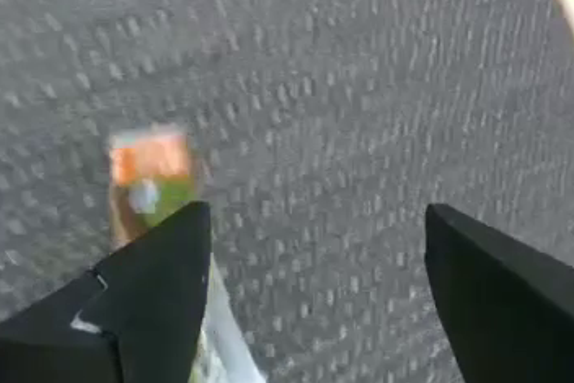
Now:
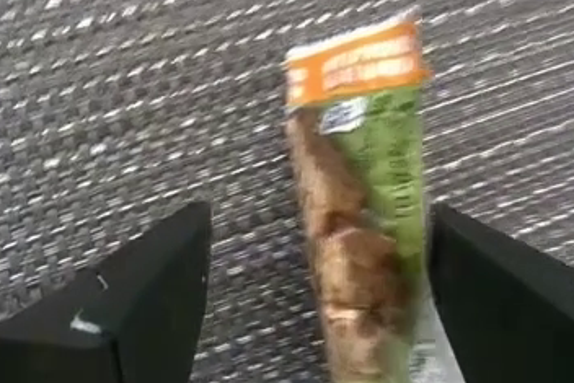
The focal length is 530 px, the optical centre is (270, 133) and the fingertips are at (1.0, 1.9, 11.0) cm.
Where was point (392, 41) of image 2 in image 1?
[172, 145]
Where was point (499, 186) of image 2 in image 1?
[250, 247]
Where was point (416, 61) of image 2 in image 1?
[185, 160]
